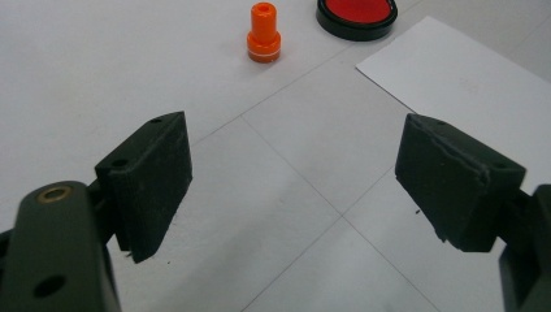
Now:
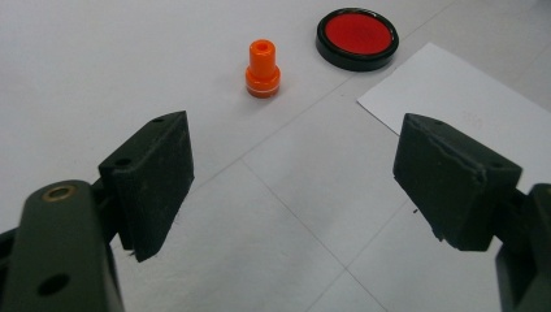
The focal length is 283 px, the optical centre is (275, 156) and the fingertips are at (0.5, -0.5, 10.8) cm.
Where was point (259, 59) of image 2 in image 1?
[260, 21]
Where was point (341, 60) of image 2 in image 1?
[340, 29]
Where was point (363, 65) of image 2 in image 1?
[362, 34]
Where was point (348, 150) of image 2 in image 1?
[347, 110]
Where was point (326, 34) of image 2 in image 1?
[326, 3]
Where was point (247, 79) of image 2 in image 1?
[248, 44]
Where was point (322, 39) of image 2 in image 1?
[322, 8]
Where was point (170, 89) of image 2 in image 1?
[173, 53]
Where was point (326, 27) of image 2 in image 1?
out of view
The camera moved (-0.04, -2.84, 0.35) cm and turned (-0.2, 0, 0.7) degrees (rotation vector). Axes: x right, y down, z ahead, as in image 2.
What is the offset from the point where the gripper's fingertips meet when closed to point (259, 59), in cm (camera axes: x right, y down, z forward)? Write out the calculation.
Match in image 1: (260, 21)
Lens distortion: small
With the camera's turn undone = (260, 21) rotated by (0.2, 0, -0.7) degrees = (258, 20)
Shift in y = 20 - 59 = -39 px
Pixels from centre = 20 - 156 = -136 px
Depth = (focal length * move down - pixels from centre * move ahead) / shift = (283 * (-2.84) - (-136) * 0.35) / (-39) = (-803.72 - (-47.6)) / (-39) = -756.12 / (-39) = 19.4 cm
Right of the camera = (x - centre x) * depth / focal length = (259 - 275) * 19.4 / 283 = -1.1 cm
Down from the camera = (y - centre y) * depth / focal length = (59 - 156) * 19.4 / 283 = -6.6 cm
From the fingertips = (right, down, depth) - fingertips = (-1.1, -6.6, 19.4) - (0.5, -0.5, 10.8) = (-1.6, -6.1, 8.6) cm
Is that point where the fingertips would close? no
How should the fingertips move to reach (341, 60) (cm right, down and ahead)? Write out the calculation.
Match in image 1: (340, 29)
Lens distortion: small
With the camera's turn undone = (340, 29) rotated by (0.2, 0, -0.7) degrees = (339, 27)
Shift in y = 27 - 60 = -33 px
Pixels from centre = 27 - 156 = -129 px
Depth = (focal length * move down - pixels from centre * move ahead) / shift = (283 * (-2.84) - (-129) * 0.35) / (-33) = (-803.72 - (-45.15)) / (-33) = -758.57 / (-33) = 23.0 cm
Right of the camera = (x - centre x) * depth / focal length = (341 - 275) * 23.0 / 283 = 5.4 cm
Down from the camera = (y - centre y) * depth / focal length = (60 - 156) * 23.0 / 283 = -7.8 cm
From the fingertips = (right, down, depth) - fingertips = (5.4, -7.8, 23.0) - (0.5, -0.5, 10.8) = (4.9, -7.3, 12.2) cm
Is that point where the fingertips would close? no
